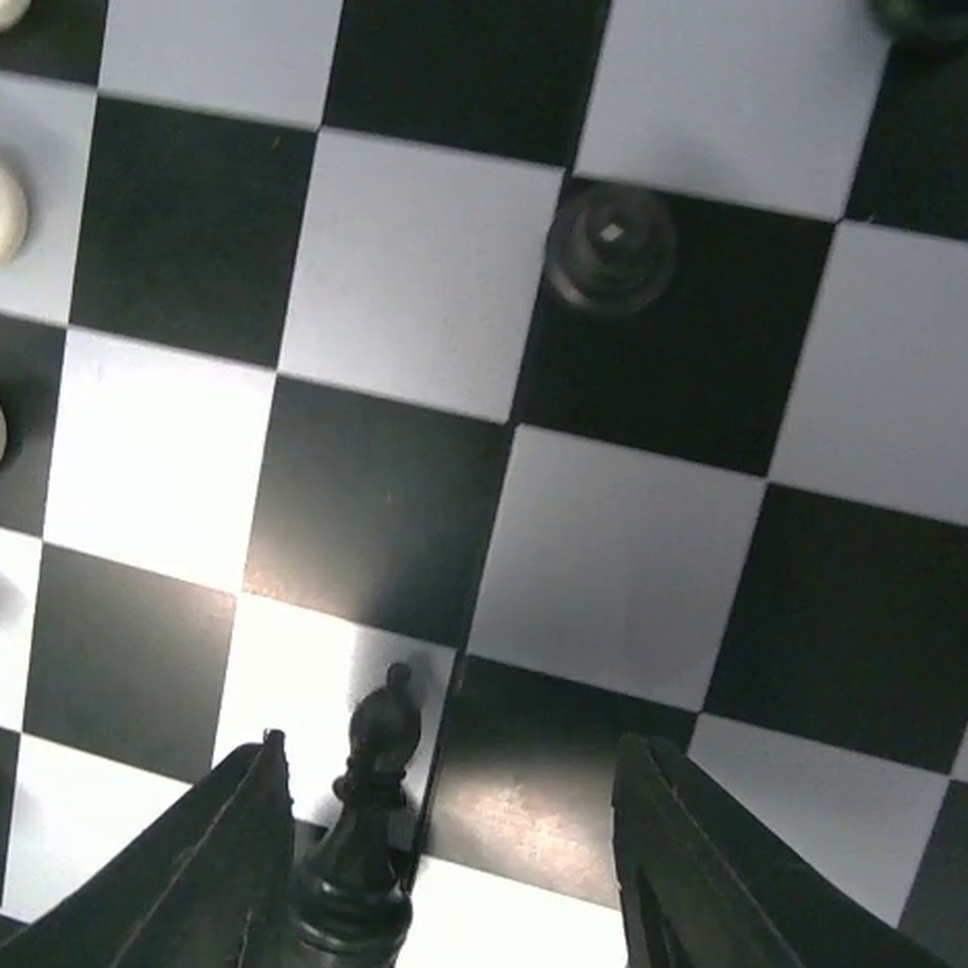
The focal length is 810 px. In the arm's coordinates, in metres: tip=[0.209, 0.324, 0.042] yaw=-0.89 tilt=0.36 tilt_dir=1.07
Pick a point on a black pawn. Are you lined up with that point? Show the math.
Black pawn: at (610, 258)
Going straight down, the gripper lands at: (469, 726)
Offset right in the image: about 0.017 m
Offset up in the image: about 0.059 m
Image right, in the arm's axes = (cos(yaw), sin(yaw)) = (cos(-0.89), sin(-0.89)) = (0.629, -0.777)
Image up, in the arm's axes = (-sin(yaw), cos(yaw)) = (0.777, 0.629)
Move = offset right * image right + offset up * image up = 0.017 * (0.629, -0.777) + 0.059 * (0.777, 0.629) = (0.057, 0.024) m
Goal = tip + move = (0.209, 0.324) + (0.057, 0.024) = (0.266, 0.348) m
Distance to move = sqrt(0.057^2 + 0.024^2) = 0.062 m
Lined up (within 0.02 m)? 0.062 >= 0.02, so no
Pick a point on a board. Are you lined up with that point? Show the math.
Board: at (772, 519)
Going straight down, the gripper lands at: (469, 726)
Offset right in the image: about 0.038 m
Offset up in the image: about 0.030 m
Image right, in the arm's axes = (cos(yaw), sin(yaw)) = (cos(-0.89), sin(-0.89)) = (0.629, -0.777)
Image up, in the arm's axes = (-sin(yaw), cos(yaw)) = (0.777, 0.629)
Move = offset right * image right + offset up * image up = 0.038 * (0.629, -0.777) + 0.030 * (0.777, 0.629) = (0.047, -0.011) m
Goal = tip + move = (0.209, 0.324) + (0.047, -0.011) = (0.256, 0.313) m
Distance to move = sqrt(0.047^2 + (-0.011)^2) = 0.048 m
Lined up (within 0.02 m)? 0.048 >= 0.02, so no
